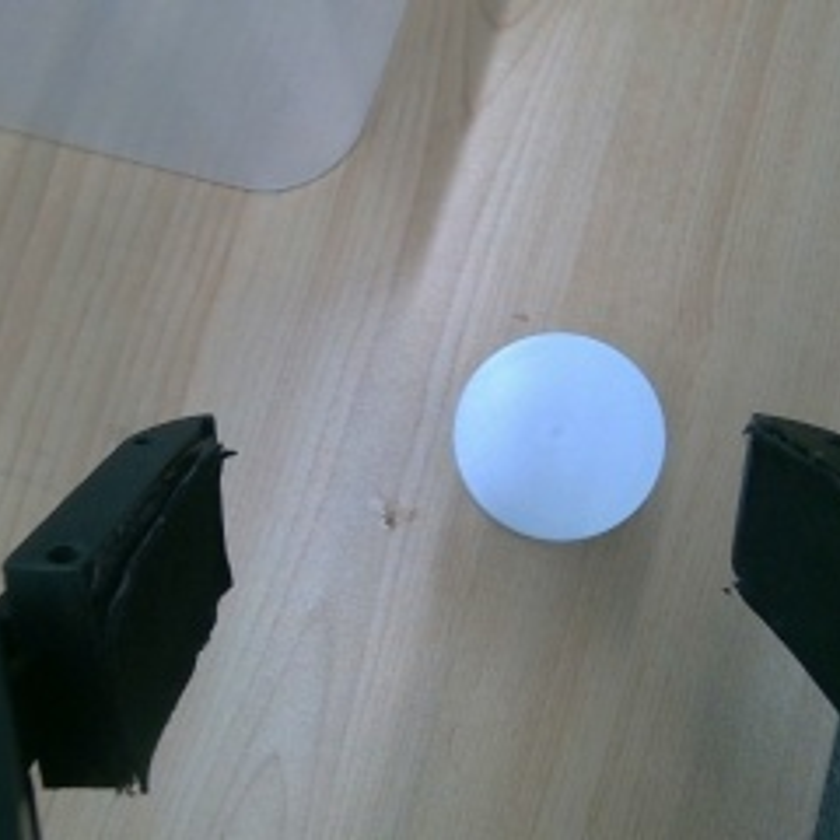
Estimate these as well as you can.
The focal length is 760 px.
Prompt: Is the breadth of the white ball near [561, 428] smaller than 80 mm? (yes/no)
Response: Yes.

